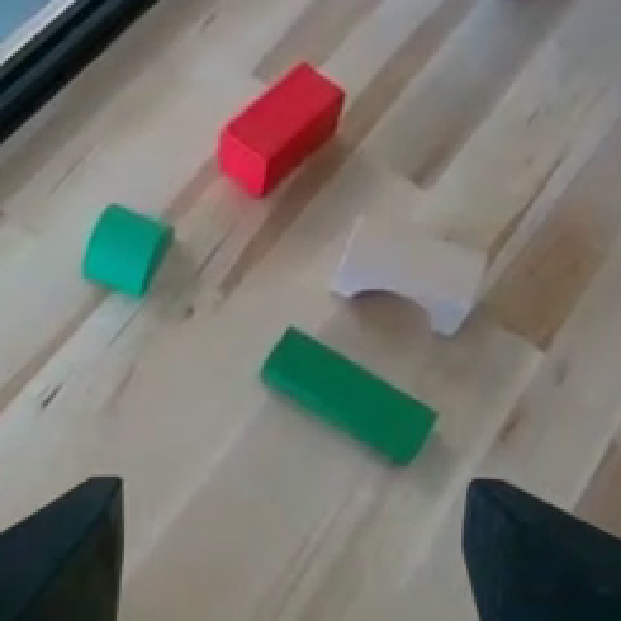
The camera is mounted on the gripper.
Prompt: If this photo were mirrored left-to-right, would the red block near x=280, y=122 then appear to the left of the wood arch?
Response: no

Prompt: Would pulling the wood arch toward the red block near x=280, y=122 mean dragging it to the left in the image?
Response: yes

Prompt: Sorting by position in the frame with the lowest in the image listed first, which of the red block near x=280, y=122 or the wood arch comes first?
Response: the wood arch

